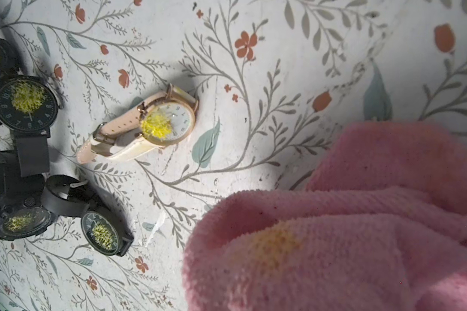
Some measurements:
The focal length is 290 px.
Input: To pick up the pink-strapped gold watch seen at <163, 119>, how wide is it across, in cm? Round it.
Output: Roughly 3 centimeters
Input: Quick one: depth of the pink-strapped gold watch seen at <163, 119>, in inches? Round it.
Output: Roughly 6 inches
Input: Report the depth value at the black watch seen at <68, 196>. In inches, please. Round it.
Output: Roughly 9 inches
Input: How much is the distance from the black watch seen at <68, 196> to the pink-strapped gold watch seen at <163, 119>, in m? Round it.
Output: Roughly 0.13 meters
